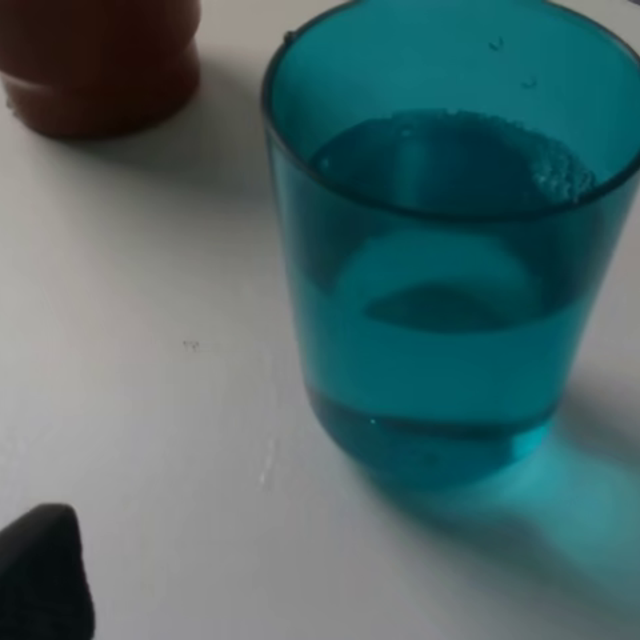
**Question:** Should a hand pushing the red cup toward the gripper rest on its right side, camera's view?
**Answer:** no

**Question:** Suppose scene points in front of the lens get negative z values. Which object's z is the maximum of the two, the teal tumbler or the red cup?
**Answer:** the teal tumbler

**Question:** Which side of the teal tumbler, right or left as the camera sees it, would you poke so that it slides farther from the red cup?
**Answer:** left

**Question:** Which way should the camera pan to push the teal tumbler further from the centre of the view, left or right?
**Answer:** left

